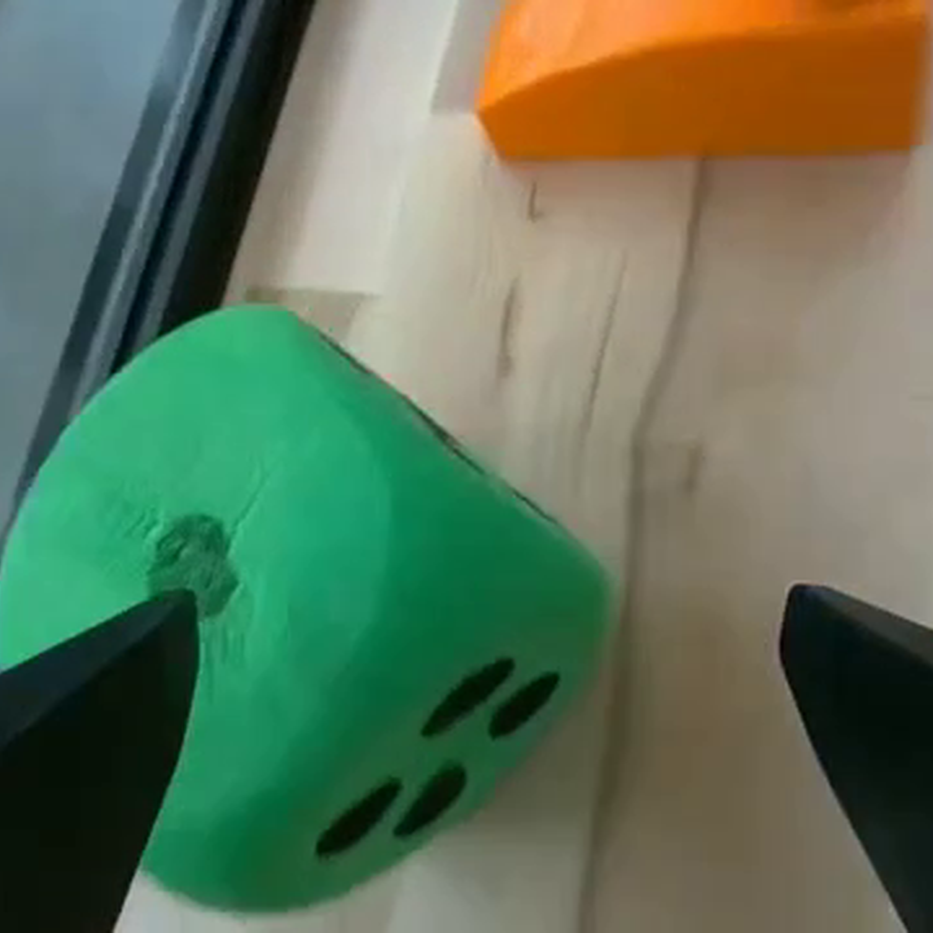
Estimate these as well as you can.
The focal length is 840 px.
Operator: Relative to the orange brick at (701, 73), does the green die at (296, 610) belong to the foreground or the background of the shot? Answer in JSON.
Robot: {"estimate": "the foreground"}
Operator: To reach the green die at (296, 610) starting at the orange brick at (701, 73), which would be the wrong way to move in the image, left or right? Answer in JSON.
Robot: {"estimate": "right"}
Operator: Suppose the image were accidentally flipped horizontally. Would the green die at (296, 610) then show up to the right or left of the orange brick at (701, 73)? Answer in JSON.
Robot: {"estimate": "right"}
